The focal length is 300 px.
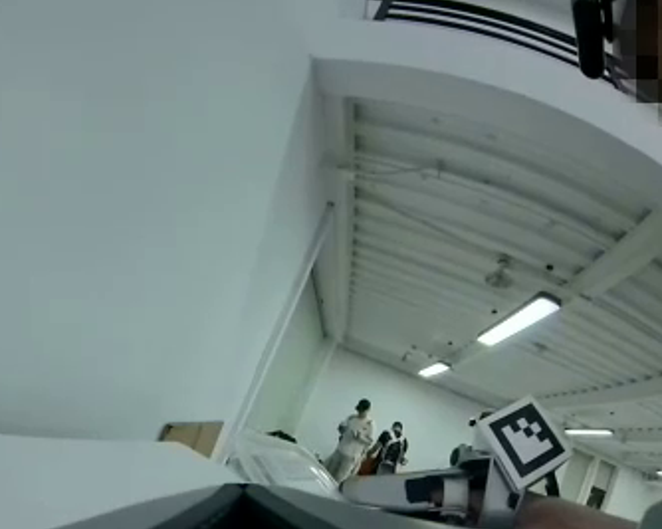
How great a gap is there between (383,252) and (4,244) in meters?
3.047

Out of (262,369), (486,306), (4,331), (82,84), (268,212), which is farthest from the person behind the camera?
(486,306)

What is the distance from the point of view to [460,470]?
8.25 inches

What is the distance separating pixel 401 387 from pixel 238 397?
4.154 metres

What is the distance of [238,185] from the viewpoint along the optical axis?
106.0cm

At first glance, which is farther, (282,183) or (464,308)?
(464,308)

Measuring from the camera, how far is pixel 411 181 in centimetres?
226.2

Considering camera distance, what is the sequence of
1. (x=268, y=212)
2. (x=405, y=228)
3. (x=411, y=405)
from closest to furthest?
(x=268, y=212) → (x=405, y=228) → (x=411, y=405)

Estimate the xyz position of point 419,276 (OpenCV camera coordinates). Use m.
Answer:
(0.935, 0.109, 3.303)

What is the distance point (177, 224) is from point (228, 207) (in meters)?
0.278

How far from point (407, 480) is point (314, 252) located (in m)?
2.021

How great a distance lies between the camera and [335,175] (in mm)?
2099

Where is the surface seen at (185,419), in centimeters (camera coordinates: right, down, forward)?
(-59.7, 64.9, 104.2)

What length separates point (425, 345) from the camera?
15.823 ft

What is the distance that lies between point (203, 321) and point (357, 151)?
5.495 feet

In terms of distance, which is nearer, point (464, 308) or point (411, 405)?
point (464, 308)

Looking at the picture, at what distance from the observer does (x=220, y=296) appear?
1.120 metres

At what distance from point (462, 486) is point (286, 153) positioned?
140.2cm

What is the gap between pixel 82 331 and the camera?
498 mm

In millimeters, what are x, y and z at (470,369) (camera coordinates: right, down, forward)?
(2383, 1614, 4816)

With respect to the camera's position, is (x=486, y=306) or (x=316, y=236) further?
(x=486, y=306)

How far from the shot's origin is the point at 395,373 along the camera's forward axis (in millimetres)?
5227

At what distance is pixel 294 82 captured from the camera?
4.173 feet
